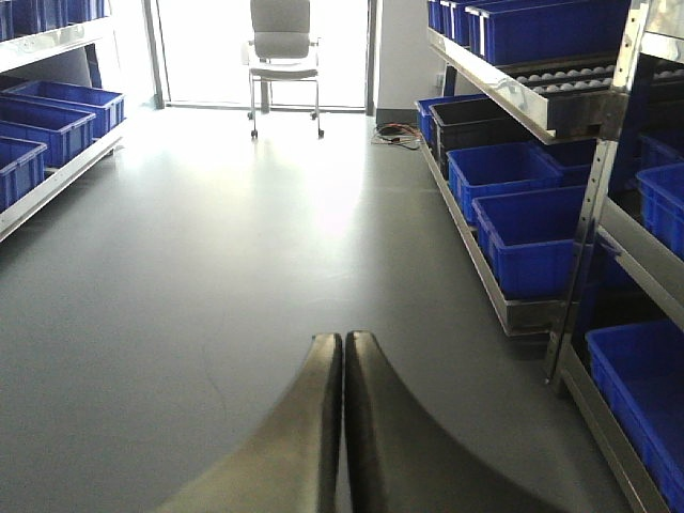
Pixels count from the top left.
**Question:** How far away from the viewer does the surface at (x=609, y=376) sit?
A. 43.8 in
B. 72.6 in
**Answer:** A

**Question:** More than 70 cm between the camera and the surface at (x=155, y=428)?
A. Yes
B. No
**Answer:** A

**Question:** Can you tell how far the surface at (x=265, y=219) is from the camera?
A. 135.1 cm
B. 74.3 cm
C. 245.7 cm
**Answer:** C

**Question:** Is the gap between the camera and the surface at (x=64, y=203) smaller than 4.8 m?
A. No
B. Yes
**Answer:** B

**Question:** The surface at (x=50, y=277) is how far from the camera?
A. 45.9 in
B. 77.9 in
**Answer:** B

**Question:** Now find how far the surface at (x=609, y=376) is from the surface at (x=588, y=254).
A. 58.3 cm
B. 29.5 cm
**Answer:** B

